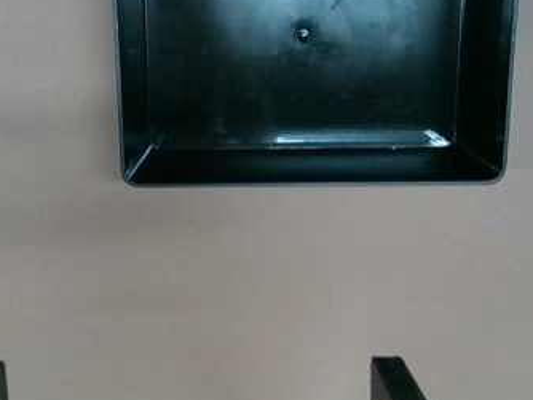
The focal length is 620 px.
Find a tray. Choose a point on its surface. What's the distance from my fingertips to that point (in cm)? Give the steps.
Where the fingertips would meet: at (189, 370), depth ≈ 16.4 cm
Tray: at (316, 31), depth ≈ 59.2 cm
Ahead = object depth - fingertip depth = 59.2 - 16.4 = 42.8 cm
Right of the fingertips ≈ 9.3 cm
Down from the fingertips ≈ -17.0 cm
Distance = sqrt(ahead^2 + right^2 + down^2) = sqrt(42.8^2 + 9.3^2 + (-17.0)^2) = 47.0 cm
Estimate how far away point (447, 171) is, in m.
0.545
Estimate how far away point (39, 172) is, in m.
0.628
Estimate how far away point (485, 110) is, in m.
0.545
